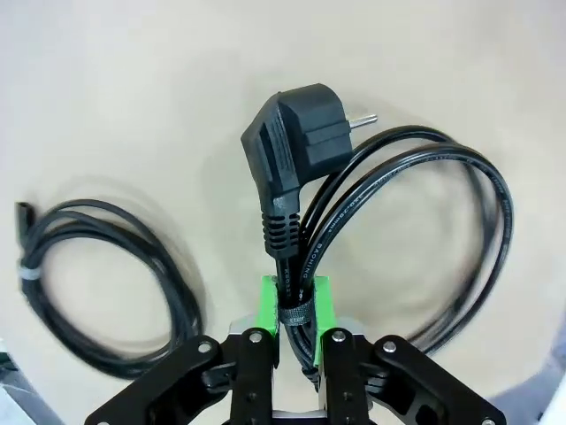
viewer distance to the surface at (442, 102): 160 mm
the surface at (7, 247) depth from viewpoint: 199 mm
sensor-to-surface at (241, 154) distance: 173 mm
